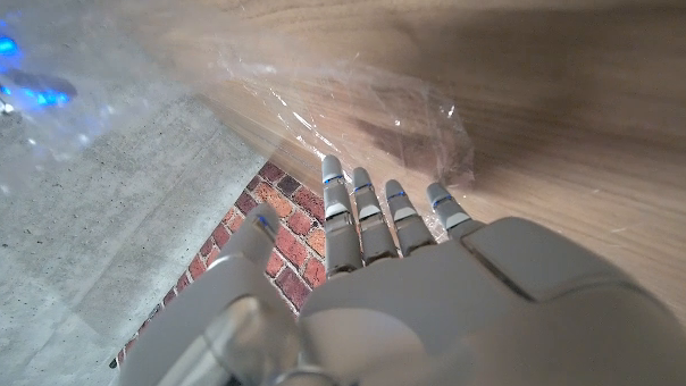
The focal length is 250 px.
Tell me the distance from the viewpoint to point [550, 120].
3.8 inches

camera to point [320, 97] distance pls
8.0 inches

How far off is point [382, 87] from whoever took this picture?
5.5 inches

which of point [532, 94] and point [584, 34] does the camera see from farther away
Point [532, 94]

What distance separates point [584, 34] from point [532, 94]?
1.0 inches

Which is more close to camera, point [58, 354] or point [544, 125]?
Point [544, 125]

